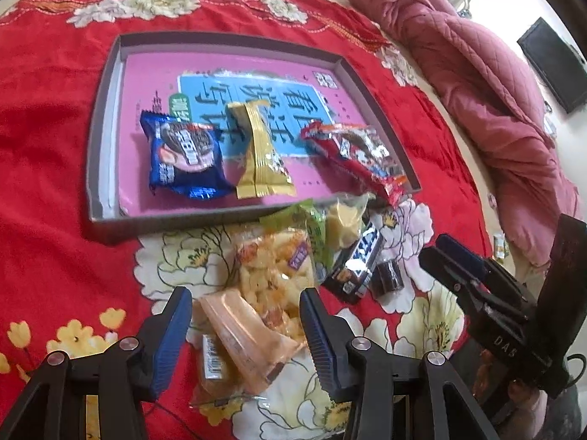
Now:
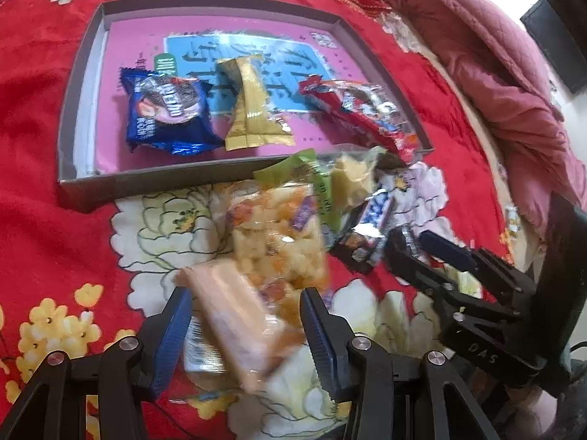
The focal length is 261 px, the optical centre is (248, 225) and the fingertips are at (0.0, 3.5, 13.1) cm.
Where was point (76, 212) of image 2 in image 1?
[102, 245]
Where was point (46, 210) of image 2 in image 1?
[73, 241]
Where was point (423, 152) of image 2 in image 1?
[412, 192]
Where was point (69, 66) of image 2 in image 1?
[89, 99]
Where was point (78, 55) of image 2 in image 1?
[100, 92]
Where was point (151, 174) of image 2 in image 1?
[172, 217]
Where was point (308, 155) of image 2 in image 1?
[306, 204]
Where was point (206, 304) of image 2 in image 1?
[217, 324]
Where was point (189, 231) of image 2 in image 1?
[202, 266]
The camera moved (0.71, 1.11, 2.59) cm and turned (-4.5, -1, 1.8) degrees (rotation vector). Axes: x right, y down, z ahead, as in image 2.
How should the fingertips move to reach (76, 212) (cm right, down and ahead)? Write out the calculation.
Same point in image 1: (102, 245)
Lens distortion: too large to triangulate
Estimated depth ≈ 12.6 cm
Right of the camera ≈ -9.8 cm
Down from the camera ≈ -0.8 cm
From the fingertips = (right, down, depth) - fingertips = (-9.8, -0.8, 12.6) - (0.0, 3.5, 13.1) = (-9.8, -4.3, -0.5) cm
Between the fingers? no
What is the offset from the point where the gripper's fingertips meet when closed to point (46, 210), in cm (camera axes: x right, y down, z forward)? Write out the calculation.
Same point in image 1: (73, 241)
Lens distortion: too large to triangulate
Estimated depth ≈ 11.8 cm
Right of the camera ≈ -11.7 cm
Down from the camera ≈ -0.9 cm
From the fingertips = (right, down, depth) - fingertips = (-11.7, -0.9, 11.8) - (0.0, 3.5, 13.1) = (-11.7, -4.4, -1.3) cm
Between the fingers? no
